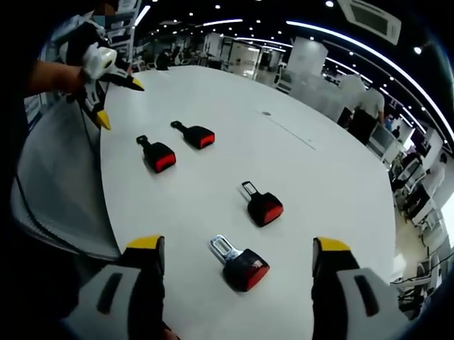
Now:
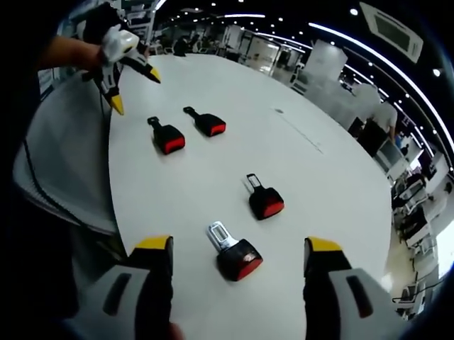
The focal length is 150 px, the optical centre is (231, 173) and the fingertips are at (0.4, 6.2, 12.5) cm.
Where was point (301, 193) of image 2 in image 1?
[299, 193]
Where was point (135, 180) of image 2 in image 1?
[130, 201]
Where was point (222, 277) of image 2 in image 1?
[231, 288]
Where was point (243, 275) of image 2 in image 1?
[252, 284]
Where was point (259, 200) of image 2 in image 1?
[257, 207]
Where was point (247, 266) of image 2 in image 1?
[255, 275]
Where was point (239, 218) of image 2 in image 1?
[240, 228]
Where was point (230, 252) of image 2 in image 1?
[236, 263]
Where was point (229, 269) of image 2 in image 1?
[237, 280]
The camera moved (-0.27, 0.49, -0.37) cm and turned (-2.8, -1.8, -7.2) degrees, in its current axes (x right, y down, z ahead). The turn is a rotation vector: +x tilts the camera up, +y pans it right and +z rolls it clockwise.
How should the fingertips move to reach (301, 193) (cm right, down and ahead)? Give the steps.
In image 1: (299, 193)
Lens distortion: small
Corrected for the turn = (299, 193) rotated by (2.8, 1.8, 7.2) degrees = (302, 195)
Shift in y = 195 - 193 = 2 px, too small to triangulate
Depth by eye ≈ 30.6 cm
Right of the camera ≈ 15.6 cm
Down from the camera ≈ 4.3 cm
Offset = (right, down, depth) - fingertips = (15.6, 4.3, 30.6) - (0.4, 6.2, 12.5) = (15.2, -1.9, 18.1) cm
If I closed now, would that point be between the fingertips? no
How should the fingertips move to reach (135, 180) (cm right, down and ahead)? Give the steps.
In image 1: (130, 201)
Lens distortion: too large to triangulate
Depth by eye ≈ 22.5 cm
Right of the camera ≈ -16.9 cm
Down from the camera ≈ 1.2 cm
Offset = (right, down, depth) - fingertips = (-16.9, 1.2, 22.5) - (0.4, 6.2, 12.5) = (-17.3, -5.0, 10.0) cm
If I closed now, would that point be between the fingertips? no
